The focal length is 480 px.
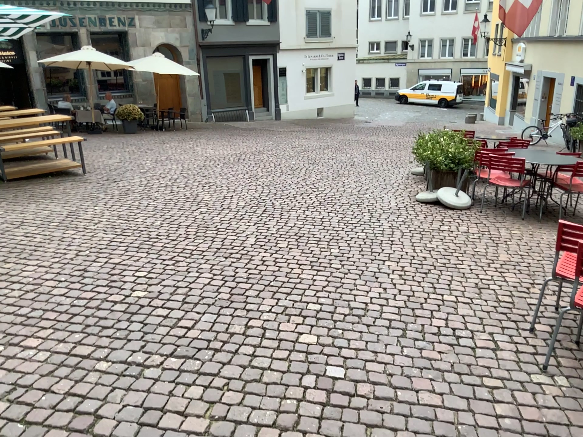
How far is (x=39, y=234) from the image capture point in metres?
4.92

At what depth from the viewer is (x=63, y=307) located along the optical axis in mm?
3271

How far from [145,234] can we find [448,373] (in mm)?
3417

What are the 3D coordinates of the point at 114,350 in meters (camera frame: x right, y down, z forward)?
(-0.98, 0.75, 2.74)

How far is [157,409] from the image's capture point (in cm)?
223

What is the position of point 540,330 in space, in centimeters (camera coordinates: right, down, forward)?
(163, 72, 311)

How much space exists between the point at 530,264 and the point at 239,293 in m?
2.76

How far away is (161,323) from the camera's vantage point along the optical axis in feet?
10.1

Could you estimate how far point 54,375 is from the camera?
2.49 meters

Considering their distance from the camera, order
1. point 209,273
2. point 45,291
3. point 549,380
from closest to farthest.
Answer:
point 549,380 < point 45,291 < point 209,273

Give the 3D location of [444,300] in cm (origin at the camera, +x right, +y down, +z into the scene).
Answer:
(115, 60, 354)

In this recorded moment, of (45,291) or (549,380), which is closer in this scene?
(549,380)

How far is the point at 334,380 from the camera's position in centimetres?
250

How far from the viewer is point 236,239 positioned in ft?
16.3

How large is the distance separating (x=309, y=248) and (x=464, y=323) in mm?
1859

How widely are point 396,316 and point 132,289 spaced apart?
192 centimetres

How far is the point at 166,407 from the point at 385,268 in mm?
2428

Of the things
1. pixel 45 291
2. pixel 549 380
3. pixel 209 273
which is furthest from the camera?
pixel 209 273

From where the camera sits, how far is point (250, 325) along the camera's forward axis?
10.1 feet

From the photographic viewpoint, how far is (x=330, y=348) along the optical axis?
2824mm

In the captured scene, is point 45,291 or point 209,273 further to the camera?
point 209,273

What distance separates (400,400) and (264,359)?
77 centimetres
